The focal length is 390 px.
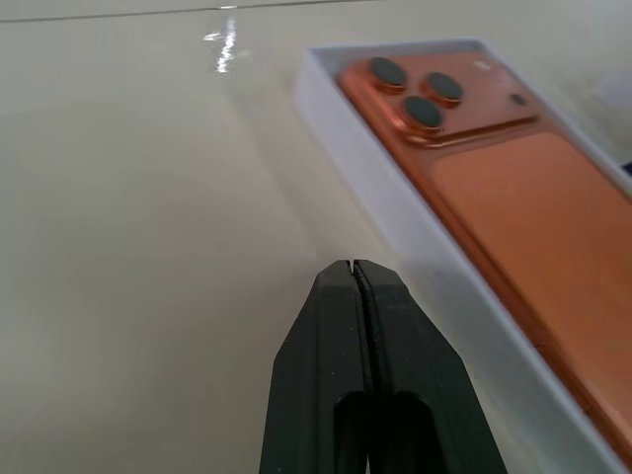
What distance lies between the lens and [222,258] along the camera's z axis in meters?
0.101

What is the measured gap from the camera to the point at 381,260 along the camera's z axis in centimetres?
11.4

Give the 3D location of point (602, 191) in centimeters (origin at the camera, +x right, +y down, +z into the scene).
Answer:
(9.7, -1.5, 13.2)

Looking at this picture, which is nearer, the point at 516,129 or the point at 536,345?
the point at 536,345

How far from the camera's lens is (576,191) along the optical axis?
129 mm

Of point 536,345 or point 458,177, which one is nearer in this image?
point 536,345

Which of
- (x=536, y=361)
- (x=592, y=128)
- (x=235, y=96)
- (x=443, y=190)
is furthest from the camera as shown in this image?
(x=592, y=128)

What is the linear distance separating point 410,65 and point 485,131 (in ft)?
0.115

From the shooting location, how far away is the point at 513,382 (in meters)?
0.095

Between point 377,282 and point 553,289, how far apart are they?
0.174 ft

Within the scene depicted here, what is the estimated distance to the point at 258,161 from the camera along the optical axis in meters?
0.122

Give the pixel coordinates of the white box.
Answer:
[390, 206]

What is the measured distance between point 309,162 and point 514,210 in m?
0.064

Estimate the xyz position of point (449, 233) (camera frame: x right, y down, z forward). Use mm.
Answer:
(36, 0, 105)

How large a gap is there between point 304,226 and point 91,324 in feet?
0.190

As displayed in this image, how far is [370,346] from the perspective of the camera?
66 mm

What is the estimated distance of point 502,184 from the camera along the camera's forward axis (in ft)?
0.392

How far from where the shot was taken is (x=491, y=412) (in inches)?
4.04
